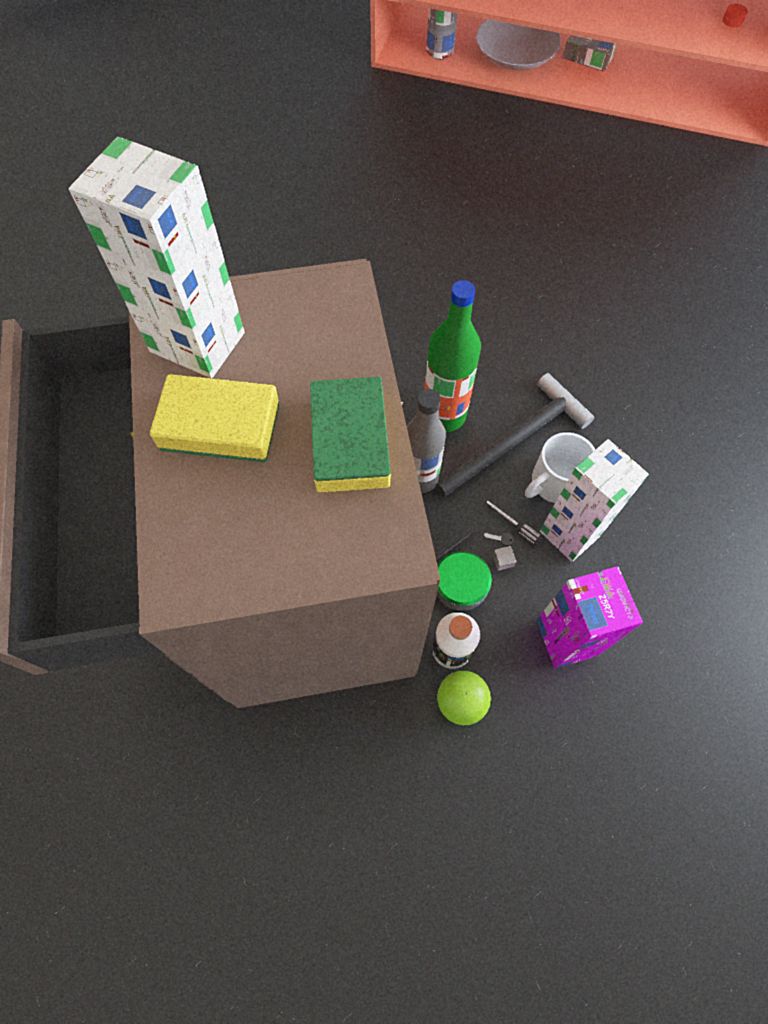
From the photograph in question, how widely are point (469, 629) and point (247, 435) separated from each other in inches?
16.51

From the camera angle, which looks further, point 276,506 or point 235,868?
point 235,868

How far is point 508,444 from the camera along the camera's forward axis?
3.673ft

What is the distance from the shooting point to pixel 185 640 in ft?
2.019

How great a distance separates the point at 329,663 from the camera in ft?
2.655

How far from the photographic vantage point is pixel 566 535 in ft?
3.344

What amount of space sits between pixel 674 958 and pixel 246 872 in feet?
1.798

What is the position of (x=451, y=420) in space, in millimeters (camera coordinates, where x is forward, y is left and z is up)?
(1123, -111, 150)

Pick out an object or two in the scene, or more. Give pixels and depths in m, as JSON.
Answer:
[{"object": "bottle", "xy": [427, 439], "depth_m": 0.966}, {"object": "can", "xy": [463, 581], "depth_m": 1.011}]

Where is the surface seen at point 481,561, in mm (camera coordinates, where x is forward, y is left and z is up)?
(1024, -146, -74)

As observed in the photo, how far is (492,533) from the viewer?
108.0 centimetres

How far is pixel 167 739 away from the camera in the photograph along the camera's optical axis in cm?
95.3

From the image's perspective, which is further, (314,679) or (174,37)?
(174,37)

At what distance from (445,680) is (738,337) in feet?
2.746

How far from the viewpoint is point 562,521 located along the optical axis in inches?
39.44

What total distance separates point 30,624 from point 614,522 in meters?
0.836

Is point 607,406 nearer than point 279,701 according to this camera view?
No

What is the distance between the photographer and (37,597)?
0.651m
